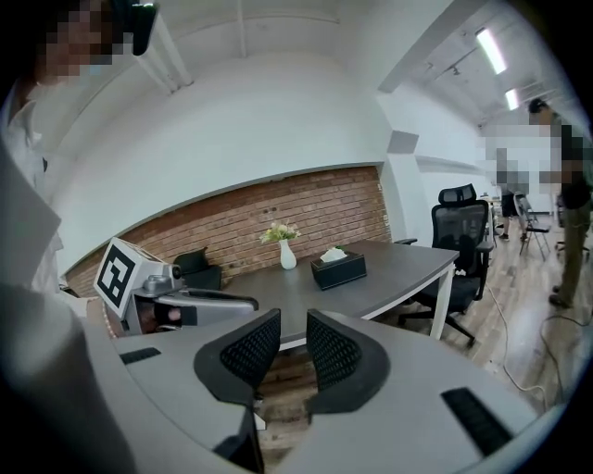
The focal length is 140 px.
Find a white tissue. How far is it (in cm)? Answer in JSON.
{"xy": [334, 254], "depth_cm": 57.8}
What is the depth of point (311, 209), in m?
1.137
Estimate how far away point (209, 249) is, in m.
1.034
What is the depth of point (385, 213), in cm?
124.3
